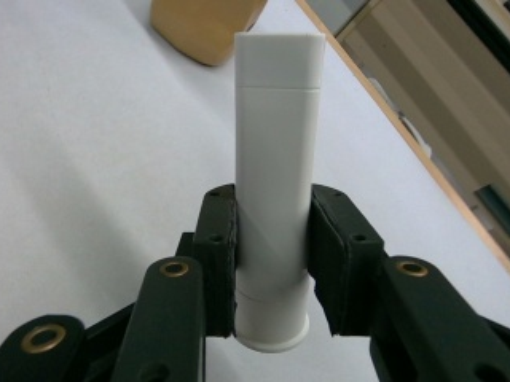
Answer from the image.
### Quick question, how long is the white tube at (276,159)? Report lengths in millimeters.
80 mm.

